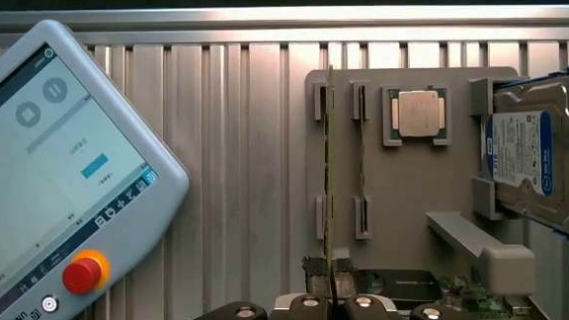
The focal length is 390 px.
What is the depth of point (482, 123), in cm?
36.2
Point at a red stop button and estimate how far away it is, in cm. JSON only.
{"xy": [81, 276], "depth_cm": 33.4}
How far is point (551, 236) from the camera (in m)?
0.385
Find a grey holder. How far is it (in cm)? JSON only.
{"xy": [505, 266], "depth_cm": 23.9}
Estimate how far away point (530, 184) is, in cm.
28.4
